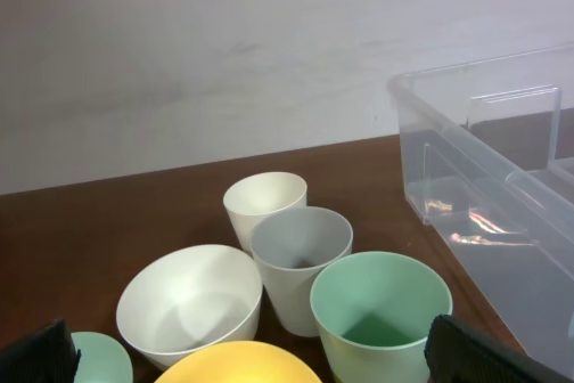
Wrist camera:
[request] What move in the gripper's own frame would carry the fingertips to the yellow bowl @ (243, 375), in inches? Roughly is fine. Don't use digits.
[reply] Left zero inches, down five inches, forward four inches
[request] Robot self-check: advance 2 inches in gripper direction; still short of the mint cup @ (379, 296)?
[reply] Yes
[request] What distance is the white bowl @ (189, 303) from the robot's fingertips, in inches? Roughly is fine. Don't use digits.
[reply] Eleven inches
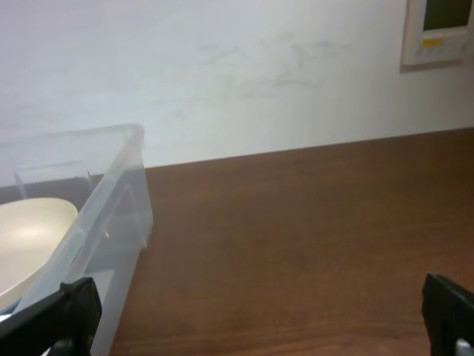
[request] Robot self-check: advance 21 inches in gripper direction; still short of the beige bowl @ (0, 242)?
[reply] No
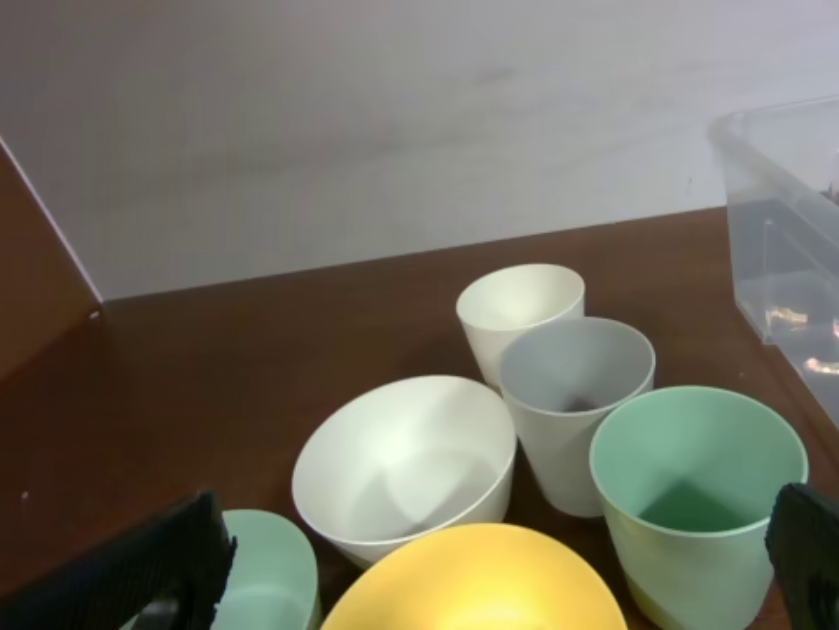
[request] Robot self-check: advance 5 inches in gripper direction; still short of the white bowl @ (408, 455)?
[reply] Yes
